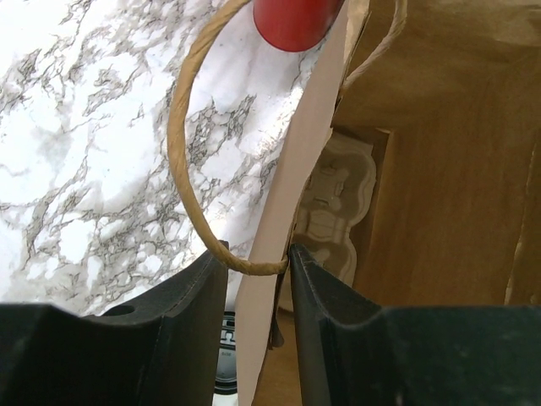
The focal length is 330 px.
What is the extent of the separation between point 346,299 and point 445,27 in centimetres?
22.1

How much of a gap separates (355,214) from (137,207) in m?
0.28

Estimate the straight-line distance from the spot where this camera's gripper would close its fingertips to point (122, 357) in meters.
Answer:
0.10

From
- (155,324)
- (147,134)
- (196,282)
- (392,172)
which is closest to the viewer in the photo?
(155,324)

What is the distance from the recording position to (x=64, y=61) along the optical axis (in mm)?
419

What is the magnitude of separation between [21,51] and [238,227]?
354 mm

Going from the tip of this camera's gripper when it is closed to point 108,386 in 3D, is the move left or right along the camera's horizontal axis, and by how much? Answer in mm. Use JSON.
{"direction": "left", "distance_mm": 18}

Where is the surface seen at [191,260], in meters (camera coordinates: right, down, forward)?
(-0.105, 0.069, 0.426)

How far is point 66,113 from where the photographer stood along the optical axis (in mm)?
417

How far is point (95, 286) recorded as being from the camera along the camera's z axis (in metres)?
0.41

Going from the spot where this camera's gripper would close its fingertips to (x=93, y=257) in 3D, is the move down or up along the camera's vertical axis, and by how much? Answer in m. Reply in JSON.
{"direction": "down", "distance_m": 0.045}

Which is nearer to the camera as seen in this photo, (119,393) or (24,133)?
(119,393)

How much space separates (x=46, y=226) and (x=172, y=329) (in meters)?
0.43

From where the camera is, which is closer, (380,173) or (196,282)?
(196,282)

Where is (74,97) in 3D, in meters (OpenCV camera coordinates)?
(-0.253, -0.140, 0.419)

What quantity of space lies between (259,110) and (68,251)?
303 mm

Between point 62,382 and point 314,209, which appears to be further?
point 314,209

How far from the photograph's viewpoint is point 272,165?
44.2cm

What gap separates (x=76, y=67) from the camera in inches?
16.55

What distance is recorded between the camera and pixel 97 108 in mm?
421

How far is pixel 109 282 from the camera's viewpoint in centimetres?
41.4

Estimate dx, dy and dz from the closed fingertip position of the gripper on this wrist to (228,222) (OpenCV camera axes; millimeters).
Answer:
(-51, 1, 284)

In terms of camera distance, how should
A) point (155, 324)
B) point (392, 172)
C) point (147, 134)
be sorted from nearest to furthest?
1. point (155, 324)
2. point (392, 172)
3. point (147, 134)

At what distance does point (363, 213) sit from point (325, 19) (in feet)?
0.80

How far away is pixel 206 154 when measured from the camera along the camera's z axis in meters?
0.43

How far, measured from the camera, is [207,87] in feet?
1.44

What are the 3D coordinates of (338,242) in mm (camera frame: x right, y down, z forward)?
(82, 44, 413)
